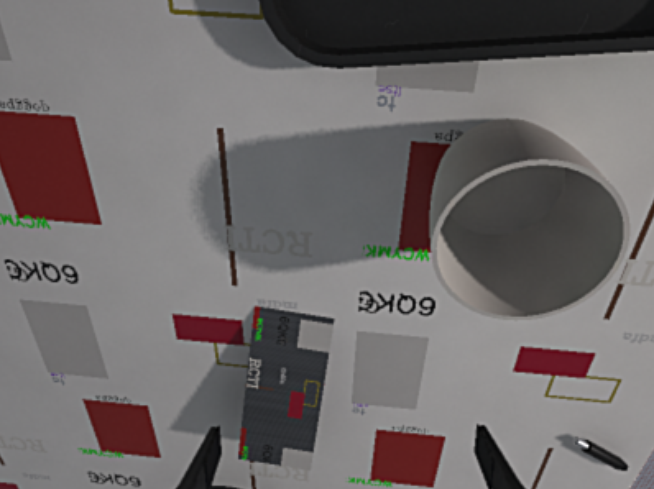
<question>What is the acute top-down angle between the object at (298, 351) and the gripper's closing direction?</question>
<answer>83°</answer>
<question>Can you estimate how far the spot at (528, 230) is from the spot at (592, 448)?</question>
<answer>19 cm</answer>
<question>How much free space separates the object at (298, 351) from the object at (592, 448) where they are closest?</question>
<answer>18 cm</answer>
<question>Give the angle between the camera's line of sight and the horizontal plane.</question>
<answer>57°</answer>
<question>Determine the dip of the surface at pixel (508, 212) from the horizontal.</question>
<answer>0°</answer>
